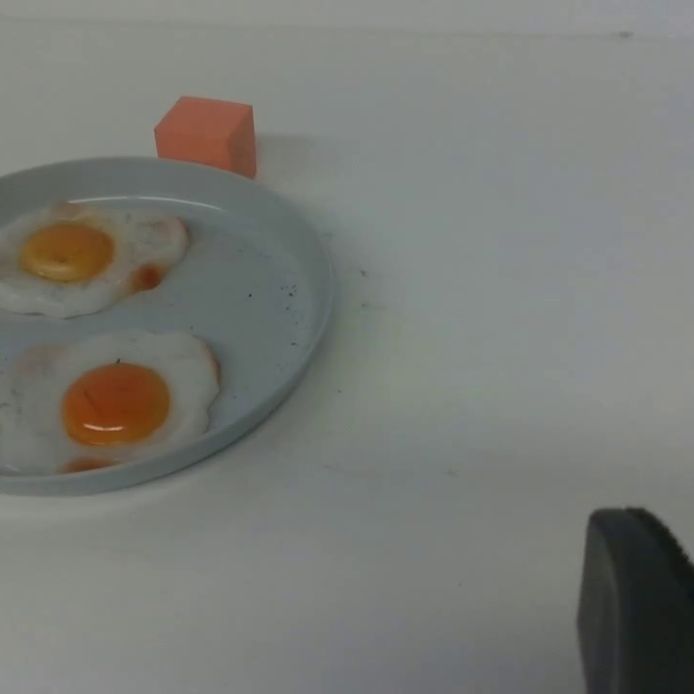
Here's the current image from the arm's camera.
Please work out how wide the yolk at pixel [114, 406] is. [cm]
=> I'd put it at 3.6 centimeters.
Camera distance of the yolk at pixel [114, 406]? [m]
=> The yolk at pixel [114, 406] sits about 0.298 meters away.
